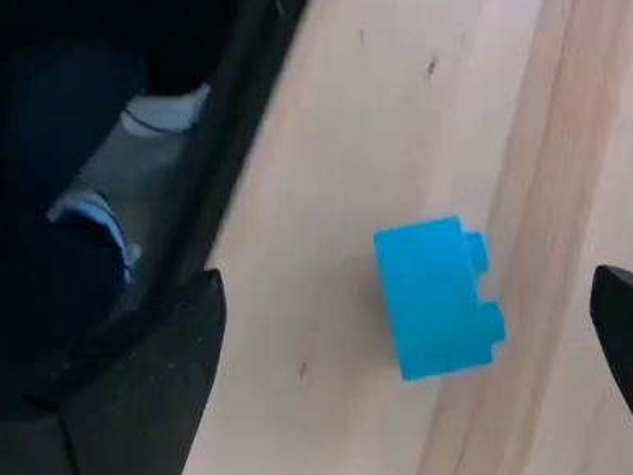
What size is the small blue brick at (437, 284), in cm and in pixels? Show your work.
Actual span ≈ 3.2 cm
Endpoints: (424, 223), (457, 369)
Apparent span = √((457 − 424)² + (369 − 223)²) = 150 px
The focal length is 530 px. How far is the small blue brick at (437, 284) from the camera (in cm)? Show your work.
Depth = focal length × actual span ÷ apparent span = 530 × 3.2 ÷ 150 = 11.3 cm
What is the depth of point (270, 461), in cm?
13.7
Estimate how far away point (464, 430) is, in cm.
13.6
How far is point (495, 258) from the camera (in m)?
0.144
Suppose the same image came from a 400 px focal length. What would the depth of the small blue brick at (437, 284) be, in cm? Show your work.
Depth = focal length × actual span ÷ apparent span = 400 × 3.2 ÷ 150 = 8.5 cm
